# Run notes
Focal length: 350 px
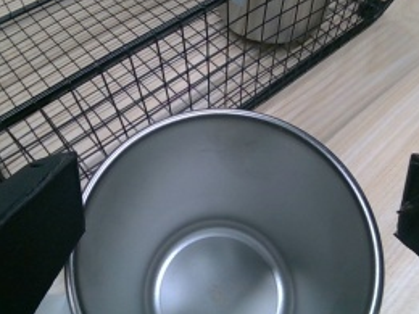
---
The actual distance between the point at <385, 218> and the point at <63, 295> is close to 19 cm.
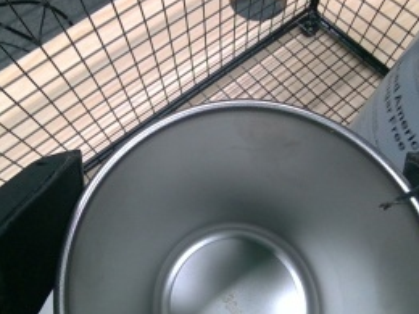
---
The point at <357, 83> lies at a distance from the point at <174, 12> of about 17 cm.
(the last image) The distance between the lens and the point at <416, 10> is 30 cm.
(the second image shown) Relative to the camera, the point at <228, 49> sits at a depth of 29 cm.
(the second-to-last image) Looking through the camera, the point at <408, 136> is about 23 cm away.
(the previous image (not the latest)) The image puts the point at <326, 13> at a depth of 29 cm.
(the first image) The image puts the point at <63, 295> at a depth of 19 cm.
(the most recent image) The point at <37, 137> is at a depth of 26 cm.
